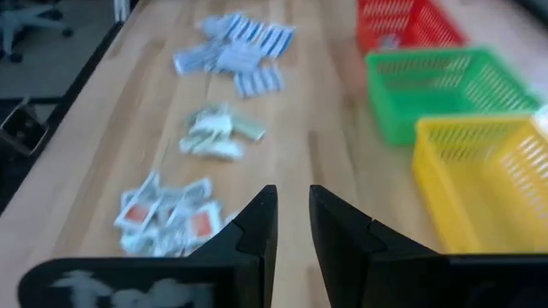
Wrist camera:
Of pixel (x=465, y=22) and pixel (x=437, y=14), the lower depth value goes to pixel (x=437, y=14).
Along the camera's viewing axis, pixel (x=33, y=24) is 215.6cm out.
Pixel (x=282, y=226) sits 26.3cm from the camera.
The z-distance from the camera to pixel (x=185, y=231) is 24.8cm.
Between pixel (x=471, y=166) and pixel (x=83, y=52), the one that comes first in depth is pixel (x=471, y=166).
